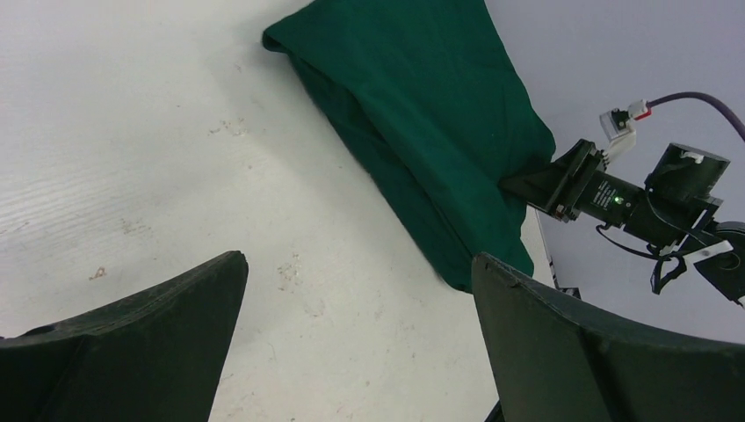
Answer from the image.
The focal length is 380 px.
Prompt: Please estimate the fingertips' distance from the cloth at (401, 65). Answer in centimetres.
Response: 28.8 cm.

